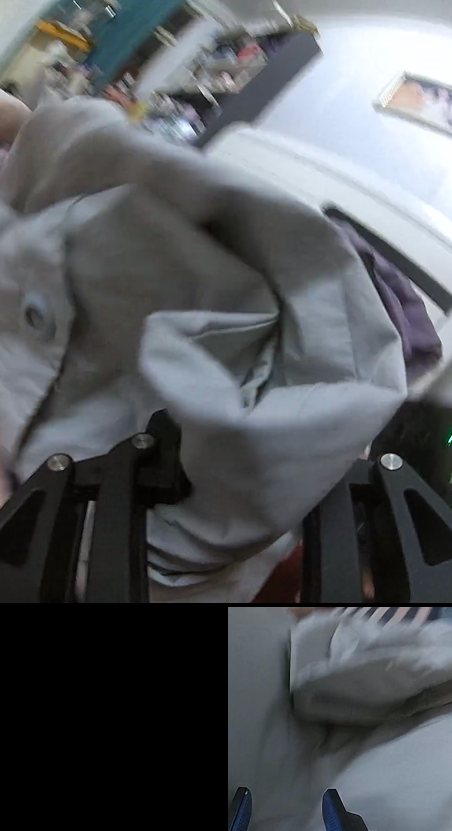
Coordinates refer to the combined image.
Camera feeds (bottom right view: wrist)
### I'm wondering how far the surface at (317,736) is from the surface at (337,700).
3.4 cm

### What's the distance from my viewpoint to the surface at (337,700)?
17.3 cm

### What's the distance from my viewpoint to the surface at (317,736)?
18.1 cm

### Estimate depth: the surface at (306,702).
17.0 cm

